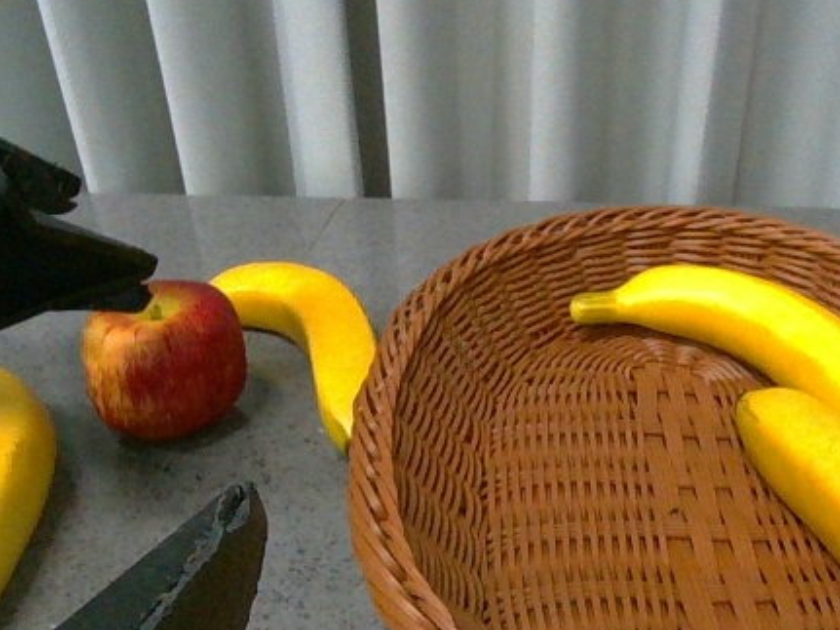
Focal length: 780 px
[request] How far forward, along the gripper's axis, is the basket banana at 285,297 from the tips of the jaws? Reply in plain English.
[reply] 290 mm along the approach axis.
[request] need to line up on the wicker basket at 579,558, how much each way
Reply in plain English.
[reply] Shift it 23 mm right and 145 mm down.
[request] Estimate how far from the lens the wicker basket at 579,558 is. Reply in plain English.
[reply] Roughly 282 mm.
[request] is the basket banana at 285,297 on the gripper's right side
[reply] no
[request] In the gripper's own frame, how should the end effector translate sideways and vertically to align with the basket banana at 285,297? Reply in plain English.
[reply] You'd move 120 mm left and 125 mm down.
